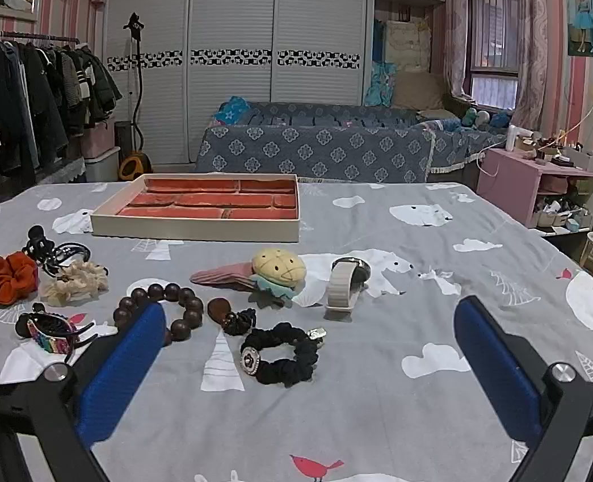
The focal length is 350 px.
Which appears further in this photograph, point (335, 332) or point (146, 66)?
point (146, 66)

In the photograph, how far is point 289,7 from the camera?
3.12 m

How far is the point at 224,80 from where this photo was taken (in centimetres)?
341.7

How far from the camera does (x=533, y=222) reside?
1.70 metres

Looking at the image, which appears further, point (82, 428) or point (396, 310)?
point (396, 310)

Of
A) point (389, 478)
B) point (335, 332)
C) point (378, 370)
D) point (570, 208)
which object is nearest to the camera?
point (389, 478)

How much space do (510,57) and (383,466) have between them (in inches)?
142.50

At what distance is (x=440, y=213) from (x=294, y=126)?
52.80 inches

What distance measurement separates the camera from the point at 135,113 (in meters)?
3.21

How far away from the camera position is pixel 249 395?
255mm

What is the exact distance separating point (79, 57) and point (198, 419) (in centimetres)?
274.7

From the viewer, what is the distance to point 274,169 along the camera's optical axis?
182.9cm

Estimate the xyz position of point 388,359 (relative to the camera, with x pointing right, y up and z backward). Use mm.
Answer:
(80, -106, -288)

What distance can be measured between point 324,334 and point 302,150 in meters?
1.60

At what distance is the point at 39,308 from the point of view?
29.1cm

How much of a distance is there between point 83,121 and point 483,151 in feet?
9.09

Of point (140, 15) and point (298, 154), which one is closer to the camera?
point (298, 154)

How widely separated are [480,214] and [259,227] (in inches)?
15.82

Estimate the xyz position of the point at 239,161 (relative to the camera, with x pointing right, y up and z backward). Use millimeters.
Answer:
(-302, 412, -1784)

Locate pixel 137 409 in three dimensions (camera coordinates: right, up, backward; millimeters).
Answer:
(-122, -133, -228)

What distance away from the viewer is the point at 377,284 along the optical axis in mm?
400

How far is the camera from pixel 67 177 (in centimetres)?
221.5

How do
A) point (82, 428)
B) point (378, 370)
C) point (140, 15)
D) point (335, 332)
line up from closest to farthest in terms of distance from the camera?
1. point (82, 428)
2. point (378, 370)
3. point (335, 332)
4. point (140, 15)
